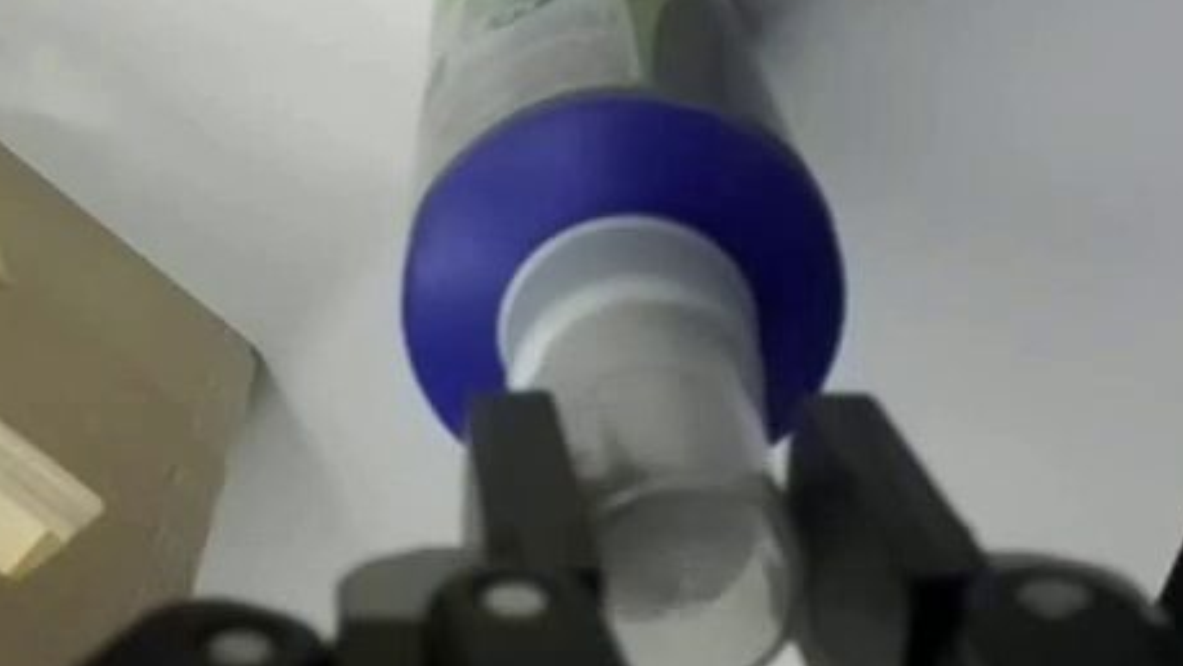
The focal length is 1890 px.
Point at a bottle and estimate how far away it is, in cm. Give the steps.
Location: (623, 277)
Opposite edges: (407, 257), (843, 307)
Size in pixels = sqrt((843 - 407)^2 + (307 - 257)^2) = 439 px
True size ≈ 4.9 cm
Distance = focal length * true size / size in pixels = 1890 * 4.9 / 439 = 21.1 cm
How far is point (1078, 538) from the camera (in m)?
0.377
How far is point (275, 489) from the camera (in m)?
0.387
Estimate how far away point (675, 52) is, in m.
0.226
